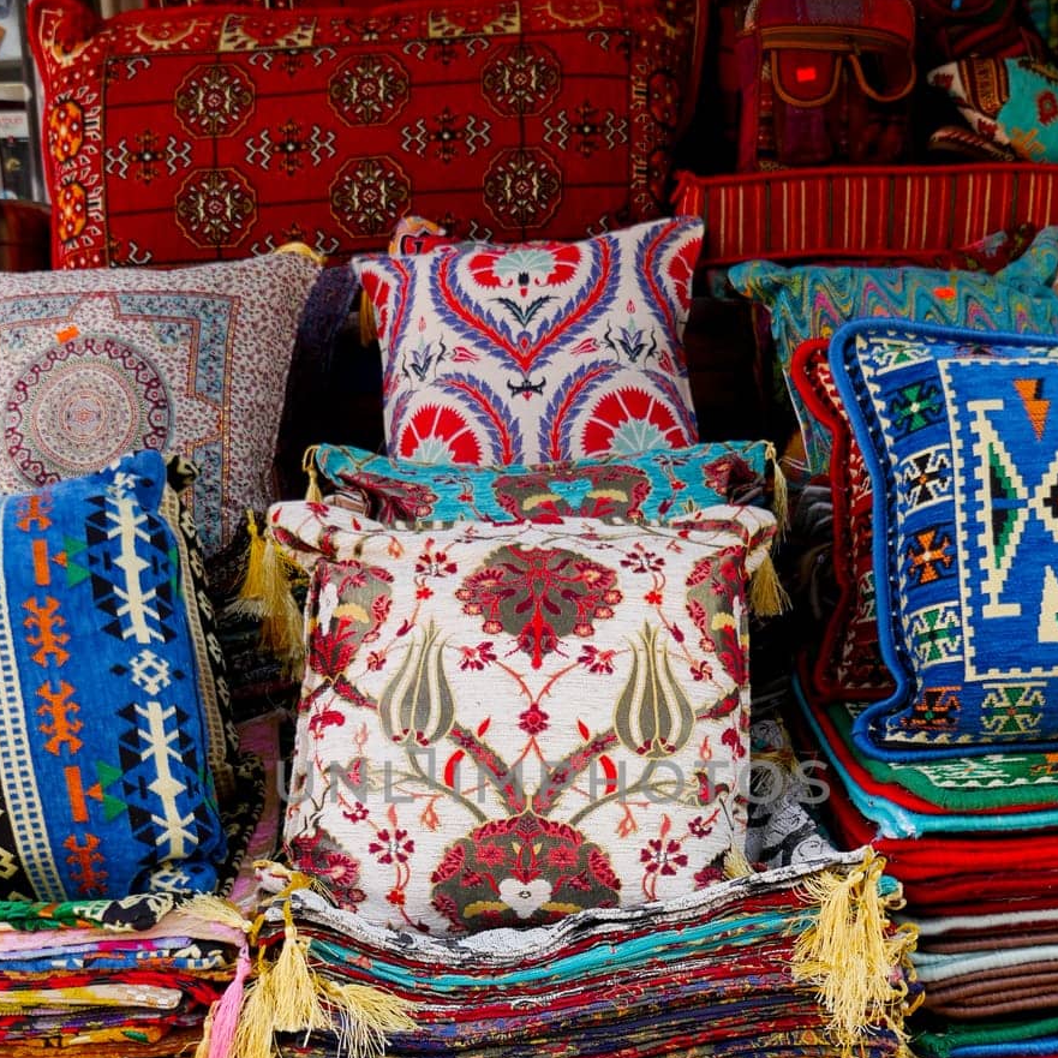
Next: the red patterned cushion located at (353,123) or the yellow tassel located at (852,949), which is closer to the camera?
The yellow tassel, it seems.

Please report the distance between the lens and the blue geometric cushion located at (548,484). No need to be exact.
1.8 metres from the camera.

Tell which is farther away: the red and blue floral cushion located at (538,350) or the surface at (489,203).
The surface at (489,203) is more distant.

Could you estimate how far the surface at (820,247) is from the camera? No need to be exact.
Looks like 2.2 metres.

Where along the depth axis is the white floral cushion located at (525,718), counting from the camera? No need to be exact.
Roughly 1.6 metres.

